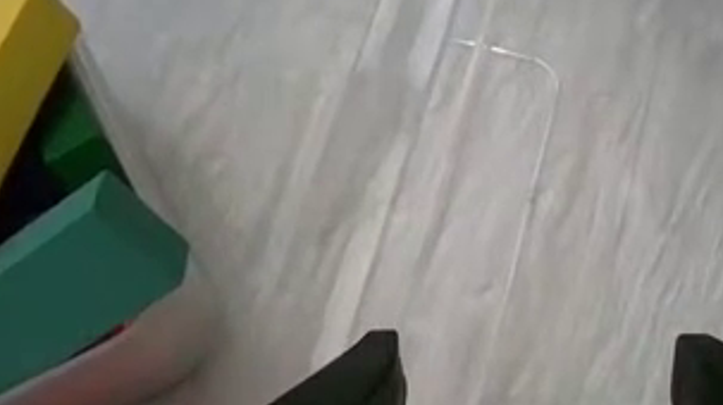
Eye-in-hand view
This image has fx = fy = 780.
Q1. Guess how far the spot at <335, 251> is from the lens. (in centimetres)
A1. 24.3

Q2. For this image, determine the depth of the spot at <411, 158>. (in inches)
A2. 9.9

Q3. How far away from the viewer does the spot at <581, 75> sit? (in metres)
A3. 0.256

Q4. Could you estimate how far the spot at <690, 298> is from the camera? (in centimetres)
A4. 22.4

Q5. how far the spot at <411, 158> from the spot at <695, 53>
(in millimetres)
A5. 104

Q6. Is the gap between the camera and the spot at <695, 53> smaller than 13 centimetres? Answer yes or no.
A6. No.

